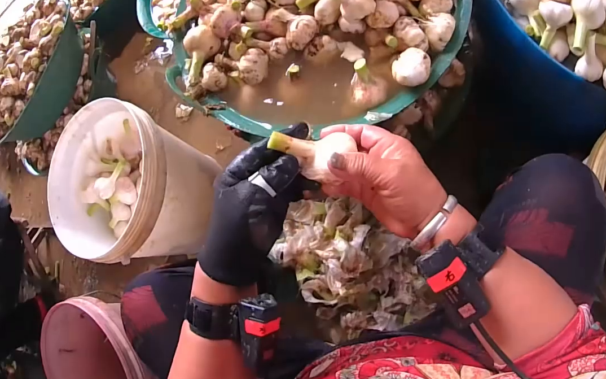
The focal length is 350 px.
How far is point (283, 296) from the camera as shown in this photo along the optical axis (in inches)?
27.55

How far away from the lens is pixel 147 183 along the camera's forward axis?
528mm

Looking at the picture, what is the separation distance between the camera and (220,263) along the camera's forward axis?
305mm

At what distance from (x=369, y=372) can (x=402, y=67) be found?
1.171ft

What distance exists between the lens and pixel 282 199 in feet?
1.115

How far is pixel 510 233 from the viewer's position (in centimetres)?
29.5

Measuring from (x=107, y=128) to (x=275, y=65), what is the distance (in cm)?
44.0

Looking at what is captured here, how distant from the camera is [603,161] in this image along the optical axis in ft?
1.059

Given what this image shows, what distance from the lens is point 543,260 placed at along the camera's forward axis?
0.260m

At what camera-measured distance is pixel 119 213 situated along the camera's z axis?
2.305 feet

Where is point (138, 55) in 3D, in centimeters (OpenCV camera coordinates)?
(-60.9, -46.4, 108.8)

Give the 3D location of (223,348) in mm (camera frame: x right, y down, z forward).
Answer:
(-75, 150, 295)

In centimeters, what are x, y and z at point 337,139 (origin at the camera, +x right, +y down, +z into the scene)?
(3.1, -4.5, 31.3)

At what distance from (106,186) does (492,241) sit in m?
0.693

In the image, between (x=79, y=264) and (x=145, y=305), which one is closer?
(x=145, y=305)

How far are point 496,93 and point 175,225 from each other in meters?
0.709

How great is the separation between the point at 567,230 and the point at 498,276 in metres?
0.085

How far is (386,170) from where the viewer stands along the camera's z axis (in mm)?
275

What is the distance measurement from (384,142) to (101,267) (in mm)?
1060
